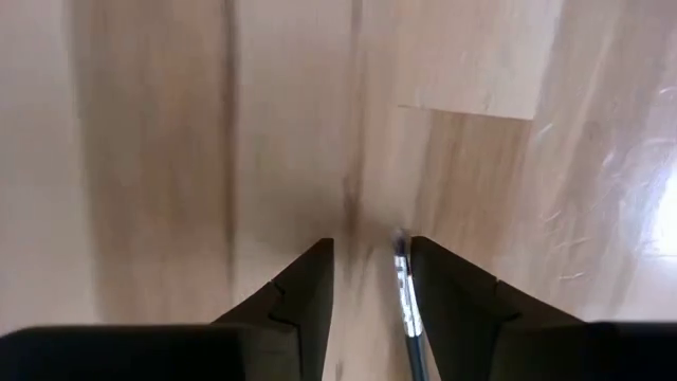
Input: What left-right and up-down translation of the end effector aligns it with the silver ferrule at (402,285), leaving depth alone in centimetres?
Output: The offset is 0.8 cm right and 1.1 cm down.
